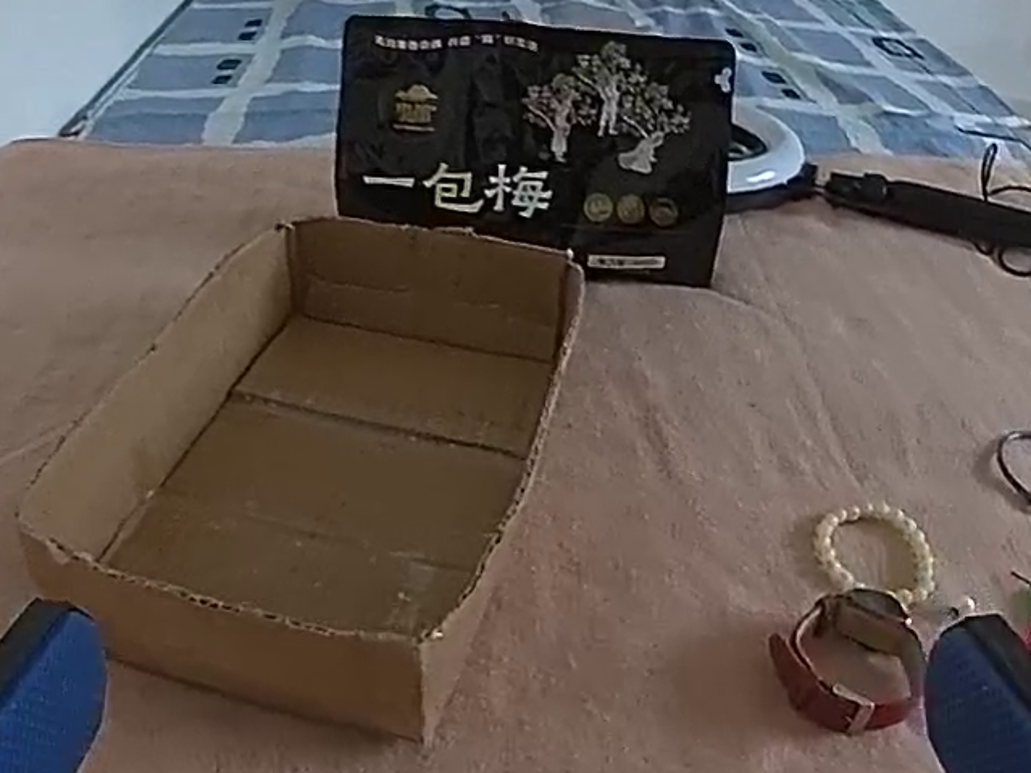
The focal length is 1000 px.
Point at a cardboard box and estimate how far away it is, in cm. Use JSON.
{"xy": [279, 512], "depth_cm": 41.9}
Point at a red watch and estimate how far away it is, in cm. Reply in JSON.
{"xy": [872, 622], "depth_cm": 36.7}
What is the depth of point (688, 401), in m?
0.509
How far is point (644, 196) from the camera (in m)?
0.589
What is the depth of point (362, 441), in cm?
46.3
